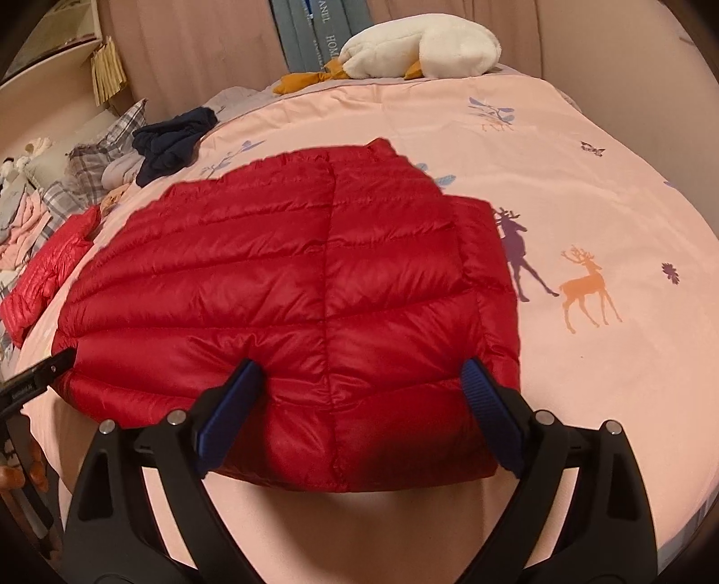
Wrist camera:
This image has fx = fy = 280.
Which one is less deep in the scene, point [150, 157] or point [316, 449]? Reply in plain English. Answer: Out of point [150, 157] and point [316, 449], closest to the camera is point [316, 449].
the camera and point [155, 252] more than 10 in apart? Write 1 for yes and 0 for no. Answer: 0
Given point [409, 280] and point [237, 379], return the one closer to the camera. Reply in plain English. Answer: Point [409, 280] and point [237, 379] differ in depth, and the closer of them is point [237, 379].
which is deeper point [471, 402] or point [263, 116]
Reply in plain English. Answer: Of point [471, 402] and point [263, 116], the more remote from the camera is point [263, 116].
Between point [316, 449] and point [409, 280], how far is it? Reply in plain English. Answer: The 3D distance between point [409, 280] and point [316, 449] comes to 3.1 in.
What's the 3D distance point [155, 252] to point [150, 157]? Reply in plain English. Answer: The distance from point [155, 252] to point [150, 157] is 31.4 in.
